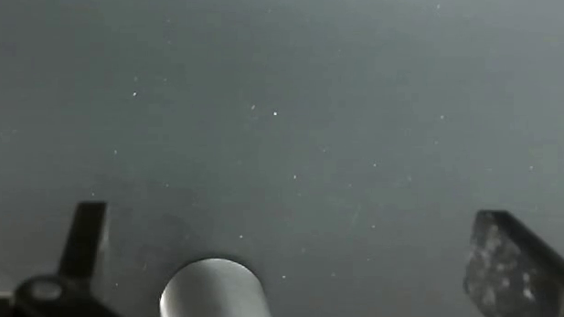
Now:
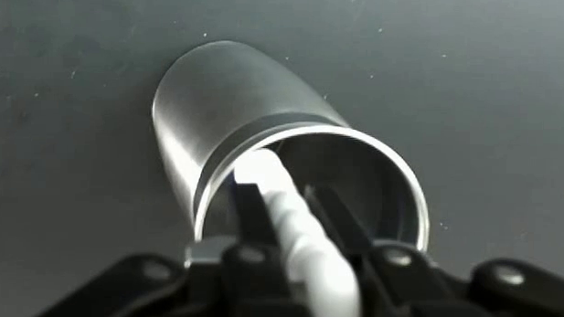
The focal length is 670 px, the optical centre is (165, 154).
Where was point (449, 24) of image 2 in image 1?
[426, 218]
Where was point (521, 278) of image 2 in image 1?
on the gripper
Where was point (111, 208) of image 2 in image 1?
out of view
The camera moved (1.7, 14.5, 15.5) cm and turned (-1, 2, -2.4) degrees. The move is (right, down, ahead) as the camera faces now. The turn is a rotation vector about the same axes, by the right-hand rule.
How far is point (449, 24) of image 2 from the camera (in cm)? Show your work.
Match in image 1: (426, 218)
Lens distortion: small
Corrected for the turn = (426, 218) rotated by (1, -2, 2.4) degrees = (396, 216)
Parallax in y = 216 - 24 = 192 px
Pixels from centre = 216 - 154 = 62 px
Depth = (focal length * move down - pixels from centre * move ahead) / parallax = (670 * 14.5 - 62 * 15.5) / 192 = (9715 - 961) / 192 = 8754 / 192 = 45.6 cm
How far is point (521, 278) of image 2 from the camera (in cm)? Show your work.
Match in image 1: it moves with the camera, so can't triangulate
Depth by eye ≈ 11.9 cm
